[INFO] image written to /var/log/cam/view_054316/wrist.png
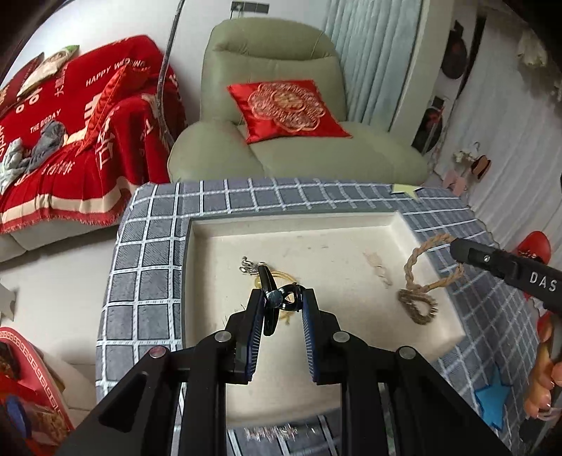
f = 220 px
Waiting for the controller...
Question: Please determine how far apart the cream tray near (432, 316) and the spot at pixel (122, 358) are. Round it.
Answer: 34 cm

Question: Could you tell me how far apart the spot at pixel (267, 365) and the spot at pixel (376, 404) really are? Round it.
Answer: 14 cm

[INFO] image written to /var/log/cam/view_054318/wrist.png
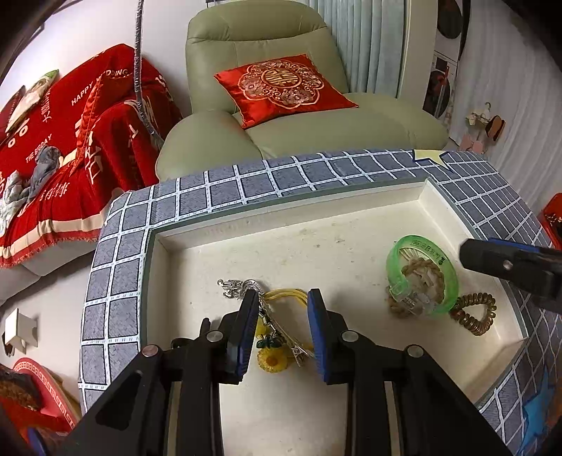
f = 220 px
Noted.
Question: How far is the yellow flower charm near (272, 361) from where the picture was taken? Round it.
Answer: 12 cm

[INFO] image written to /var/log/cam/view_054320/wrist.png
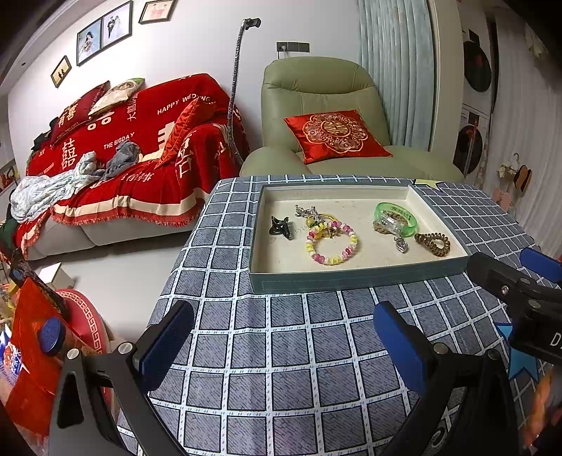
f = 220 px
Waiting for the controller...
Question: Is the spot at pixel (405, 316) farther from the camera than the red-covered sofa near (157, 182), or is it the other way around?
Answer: the red-covered sofa near (157, 182)

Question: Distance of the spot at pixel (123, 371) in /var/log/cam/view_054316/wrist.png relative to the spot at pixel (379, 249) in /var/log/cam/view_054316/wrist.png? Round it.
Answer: 34 cm

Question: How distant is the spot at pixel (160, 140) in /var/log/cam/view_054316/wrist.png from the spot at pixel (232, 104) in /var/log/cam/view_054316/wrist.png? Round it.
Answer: 40 cm

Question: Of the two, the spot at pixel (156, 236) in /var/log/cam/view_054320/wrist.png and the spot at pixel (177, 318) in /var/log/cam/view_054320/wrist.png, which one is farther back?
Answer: the spot at pixel (156, 236) in /var/log/cam/view_054320/wrist.png

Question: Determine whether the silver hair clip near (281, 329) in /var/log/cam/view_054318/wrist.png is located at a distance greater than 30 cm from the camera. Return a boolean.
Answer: false

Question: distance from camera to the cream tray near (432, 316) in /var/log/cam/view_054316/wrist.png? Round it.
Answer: 21 cm

